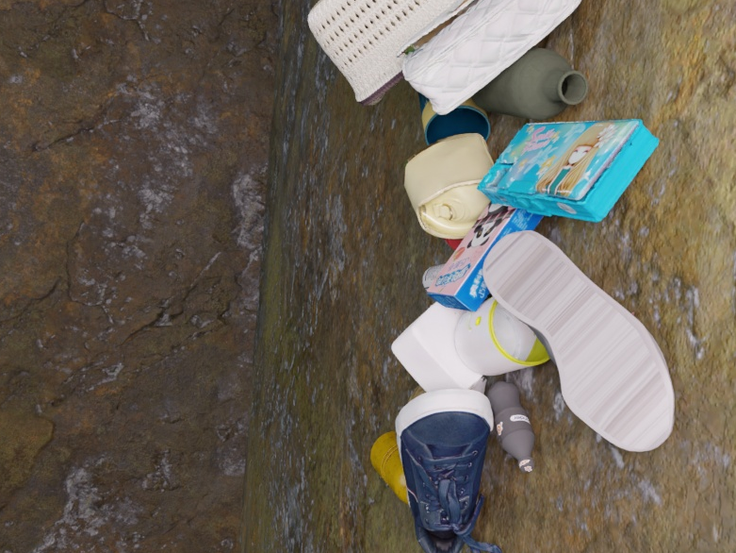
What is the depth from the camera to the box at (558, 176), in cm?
82.3
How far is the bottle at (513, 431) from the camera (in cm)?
92.7
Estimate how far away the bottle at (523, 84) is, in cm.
90.0
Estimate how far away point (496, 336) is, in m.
0.861
